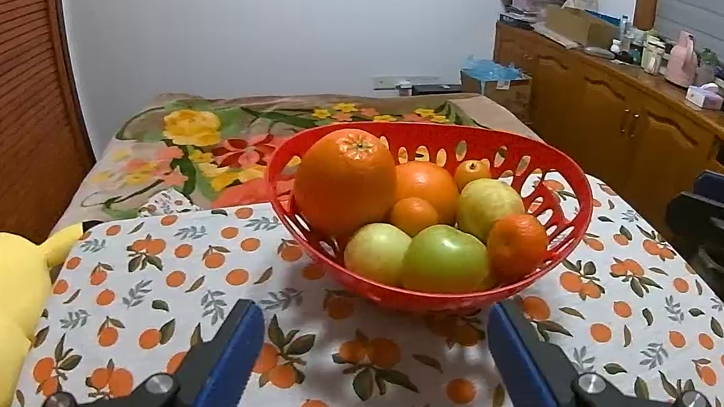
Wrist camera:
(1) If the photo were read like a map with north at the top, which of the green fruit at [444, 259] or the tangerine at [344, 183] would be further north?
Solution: the tangerine
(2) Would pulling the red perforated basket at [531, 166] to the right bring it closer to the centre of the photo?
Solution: no
